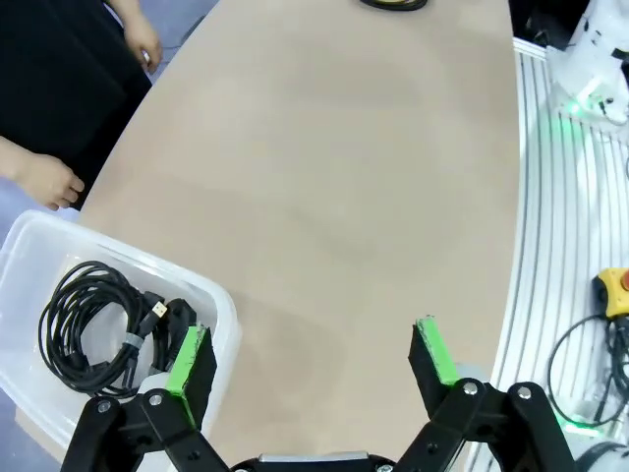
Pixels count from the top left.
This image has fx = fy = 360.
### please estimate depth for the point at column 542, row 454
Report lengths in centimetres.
6.4 centimeters.

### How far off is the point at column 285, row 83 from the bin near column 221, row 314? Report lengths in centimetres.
37.6 centimeters.

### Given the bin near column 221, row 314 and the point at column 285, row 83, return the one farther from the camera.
The point at column 285, row 83.

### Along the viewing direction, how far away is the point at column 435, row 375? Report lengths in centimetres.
10.5 centimeters.

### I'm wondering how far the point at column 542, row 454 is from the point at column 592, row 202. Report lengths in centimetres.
70.0 centimeters.

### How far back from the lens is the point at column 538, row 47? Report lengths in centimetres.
69.1 centimeters.

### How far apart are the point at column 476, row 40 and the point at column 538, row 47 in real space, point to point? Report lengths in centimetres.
36.8 centimeters.

